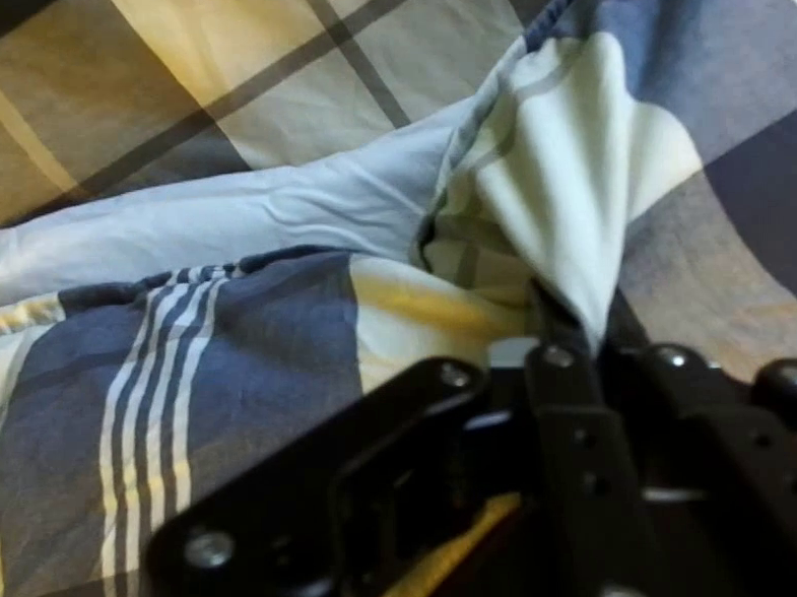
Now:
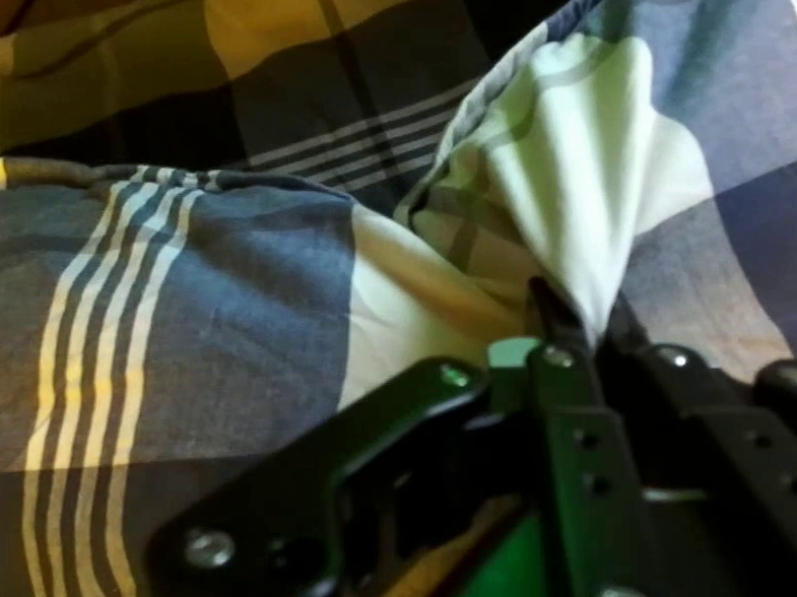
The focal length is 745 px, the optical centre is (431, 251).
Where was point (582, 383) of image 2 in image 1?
on the gripper
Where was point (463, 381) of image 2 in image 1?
on the gripper
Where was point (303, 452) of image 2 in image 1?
on the gripper
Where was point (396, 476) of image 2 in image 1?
on the gripper
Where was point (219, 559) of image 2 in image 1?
on the gripper
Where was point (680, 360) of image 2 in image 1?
on the gripper
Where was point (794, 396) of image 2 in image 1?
on the gripper
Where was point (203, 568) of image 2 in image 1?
on the gripper
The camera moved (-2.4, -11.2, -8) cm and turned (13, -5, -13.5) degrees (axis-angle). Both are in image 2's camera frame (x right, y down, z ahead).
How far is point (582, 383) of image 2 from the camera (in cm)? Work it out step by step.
Same point in image 1: it moves with the camera, so can't triangulate
Estimated depth ~ 12.0 cm
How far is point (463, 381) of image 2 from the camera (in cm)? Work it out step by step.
Same point in image 1: it moves with the camera, so can't triangulate
Estimated depth ~ 12.0 cm
